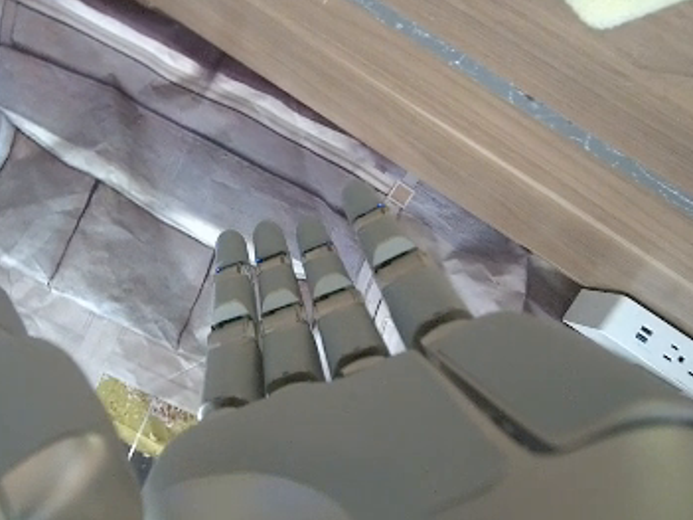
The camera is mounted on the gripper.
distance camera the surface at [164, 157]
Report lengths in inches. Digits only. 22.9
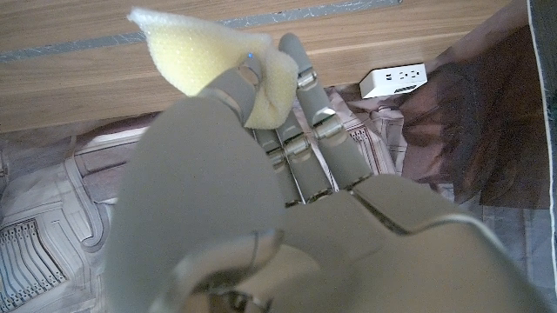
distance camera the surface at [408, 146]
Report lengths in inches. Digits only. 21.2
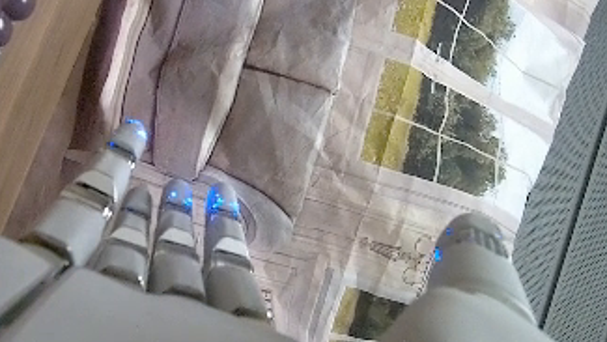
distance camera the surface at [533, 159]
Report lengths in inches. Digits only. 32.7
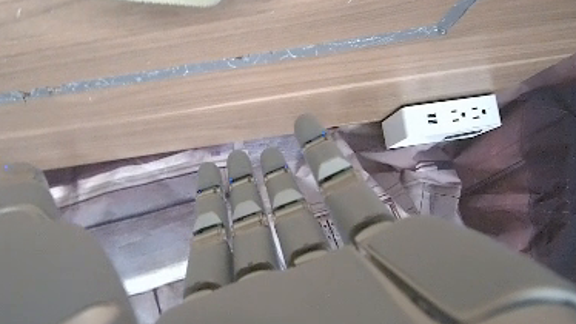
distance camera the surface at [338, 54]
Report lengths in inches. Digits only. 13.5
